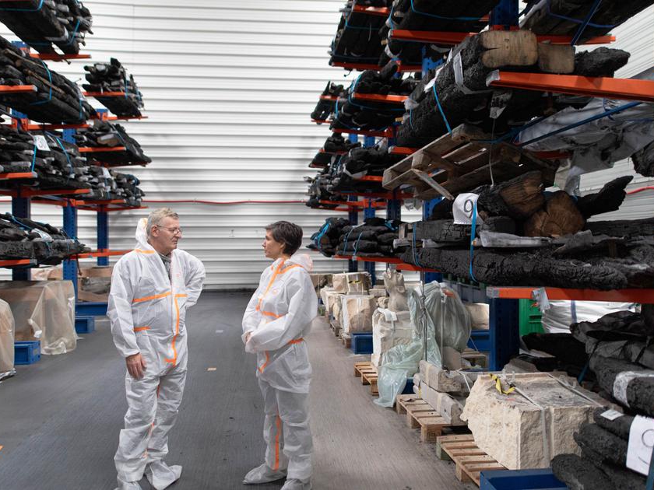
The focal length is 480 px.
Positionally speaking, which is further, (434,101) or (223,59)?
(223,59)

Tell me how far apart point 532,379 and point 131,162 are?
10.1m

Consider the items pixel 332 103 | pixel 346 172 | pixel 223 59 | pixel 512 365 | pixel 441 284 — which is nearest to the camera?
pixel 512 365

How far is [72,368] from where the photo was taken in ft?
20.7

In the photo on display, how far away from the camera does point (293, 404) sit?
3.15 m

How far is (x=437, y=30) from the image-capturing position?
152 inches

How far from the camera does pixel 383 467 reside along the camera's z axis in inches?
140

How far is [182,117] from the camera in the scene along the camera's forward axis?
12.9 m

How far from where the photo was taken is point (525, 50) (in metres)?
2.30

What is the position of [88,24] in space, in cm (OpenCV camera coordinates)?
(-377, -349, 759)

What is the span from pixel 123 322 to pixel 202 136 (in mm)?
10633

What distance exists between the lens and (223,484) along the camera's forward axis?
332 centimetres

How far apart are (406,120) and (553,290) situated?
85.7 inches

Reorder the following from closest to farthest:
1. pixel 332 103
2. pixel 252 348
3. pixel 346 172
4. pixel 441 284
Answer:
pixel 252 348, pixel 441 284, pixel 346 172, pixel 332 103

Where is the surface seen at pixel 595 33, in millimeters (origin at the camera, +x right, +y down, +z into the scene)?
(1916, -1509, 3365)

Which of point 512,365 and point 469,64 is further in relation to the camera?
point 512,365

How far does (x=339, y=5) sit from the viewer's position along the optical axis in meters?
13.0

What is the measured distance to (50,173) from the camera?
22.5ft

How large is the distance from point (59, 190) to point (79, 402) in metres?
4.17

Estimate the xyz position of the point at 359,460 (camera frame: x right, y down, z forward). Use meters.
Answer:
(0.25, 1.67, 3.69)

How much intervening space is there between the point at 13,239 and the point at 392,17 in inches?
215

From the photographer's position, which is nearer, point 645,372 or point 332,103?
point 645,372

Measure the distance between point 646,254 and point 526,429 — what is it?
3.72 feet
